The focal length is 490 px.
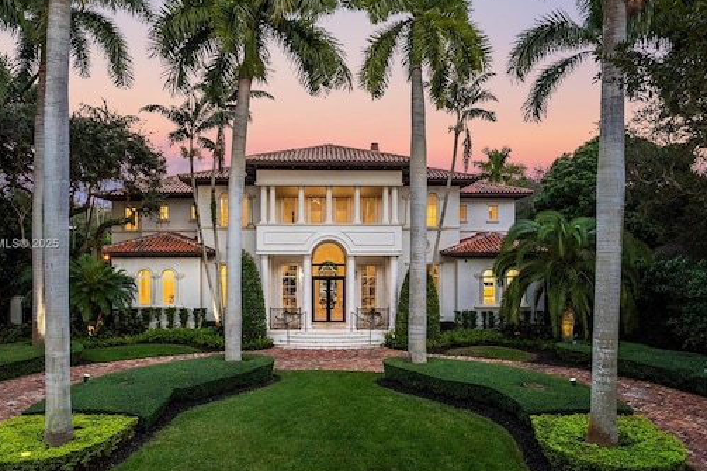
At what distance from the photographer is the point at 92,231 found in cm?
2559

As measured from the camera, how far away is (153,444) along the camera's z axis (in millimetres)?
8660

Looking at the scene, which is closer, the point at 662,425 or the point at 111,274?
the point at 662,425

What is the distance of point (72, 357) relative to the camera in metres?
15.9

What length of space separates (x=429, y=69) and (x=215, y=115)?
360 inches

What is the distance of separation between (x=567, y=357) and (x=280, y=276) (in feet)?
42.7

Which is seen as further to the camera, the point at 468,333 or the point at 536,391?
the point at 468,333

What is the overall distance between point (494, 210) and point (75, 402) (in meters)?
21.3

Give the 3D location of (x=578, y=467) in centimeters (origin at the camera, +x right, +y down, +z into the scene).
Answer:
(330, 342, 733)

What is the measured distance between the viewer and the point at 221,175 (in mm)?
22582

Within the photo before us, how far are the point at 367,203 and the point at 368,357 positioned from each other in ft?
28.2

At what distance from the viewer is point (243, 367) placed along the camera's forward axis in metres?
13.1

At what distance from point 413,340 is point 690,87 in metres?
9.35

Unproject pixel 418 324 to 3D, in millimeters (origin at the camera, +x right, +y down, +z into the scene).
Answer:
(1822, 2527, 14012)

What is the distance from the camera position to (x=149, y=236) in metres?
23.8

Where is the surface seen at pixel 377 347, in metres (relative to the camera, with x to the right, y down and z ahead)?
(0.96, 4.62, 20.09)

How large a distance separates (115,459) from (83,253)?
15669 mm

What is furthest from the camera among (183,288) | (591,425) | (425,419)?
(183,288)

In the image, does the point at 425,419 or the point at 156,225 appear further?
the point at 156,225

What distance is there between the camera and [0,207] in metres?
20.5

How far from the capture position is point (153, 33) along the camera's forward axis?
1399cm

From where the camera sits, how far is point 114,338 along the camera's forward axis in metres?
19.5

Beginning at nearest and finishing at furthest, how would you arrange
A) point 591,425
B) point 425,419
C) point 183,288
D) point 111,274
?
point 591,425, point 425,419, point 111,274, point 183,288
